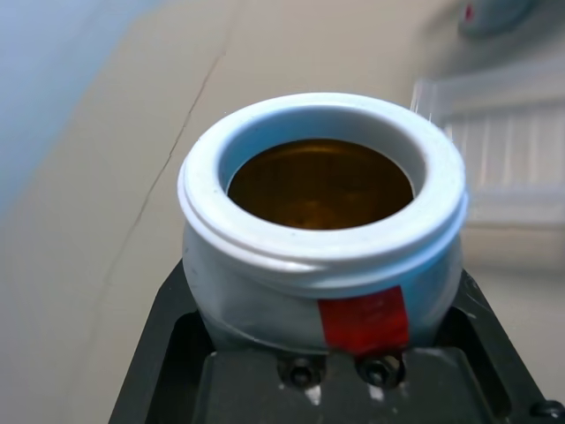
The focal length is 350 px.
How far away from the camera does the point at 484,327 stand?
75 mm

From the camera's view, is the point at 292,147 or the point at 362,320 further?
the point at 292,147

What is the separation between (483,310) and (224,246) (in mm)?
60

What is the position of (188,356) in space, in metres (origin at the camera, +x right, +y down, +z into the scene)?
(-0.022, 0.033, 0.079)

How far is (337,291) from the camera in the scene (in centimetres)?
5.9

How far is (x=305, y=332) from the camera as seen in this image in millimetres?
65

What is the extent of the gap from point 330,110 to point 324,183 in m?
0.018

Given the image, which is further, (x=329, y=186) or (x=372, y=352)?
(x=329, y=186)

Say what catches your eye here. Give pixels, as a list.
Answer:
- bottle (322, 222)

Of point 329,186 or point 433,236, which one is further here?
point 329,186

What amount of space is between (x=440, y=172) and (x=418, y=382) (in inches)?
1.53

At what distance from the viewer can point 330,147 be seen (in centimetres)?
8.9

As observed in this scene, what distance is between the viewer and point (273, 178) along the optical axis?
0.090 m

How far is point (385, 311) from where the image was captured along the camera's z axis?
64mm

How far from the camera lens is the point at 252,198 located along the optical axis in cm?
9.0

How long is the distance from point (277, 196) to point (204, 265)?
1.20 inches

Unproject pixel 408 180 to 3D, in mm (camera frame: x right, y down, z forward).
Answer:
(29, -7, 82)

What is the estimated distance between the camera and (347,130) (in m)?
0.086
